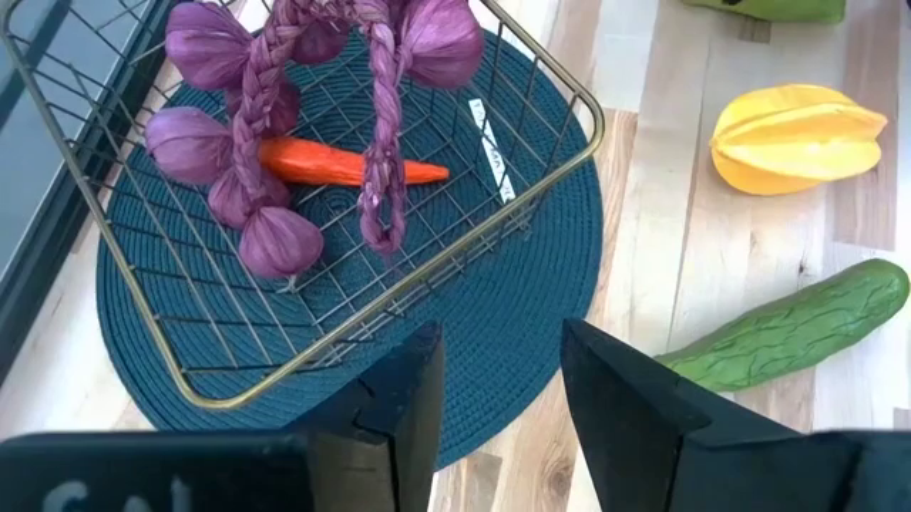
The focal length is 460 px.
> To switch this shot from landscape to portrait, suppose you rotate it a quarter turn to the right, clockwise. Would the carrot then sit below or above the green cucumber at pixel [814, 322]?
above
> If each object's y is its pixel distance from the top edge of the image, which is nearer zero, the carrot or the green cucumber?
the carrot
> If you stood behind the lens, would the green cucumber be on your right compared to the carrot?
yes
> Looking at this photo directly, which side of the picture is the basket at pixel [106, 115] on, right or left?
left
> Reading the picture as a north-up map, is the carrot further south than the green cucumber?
no
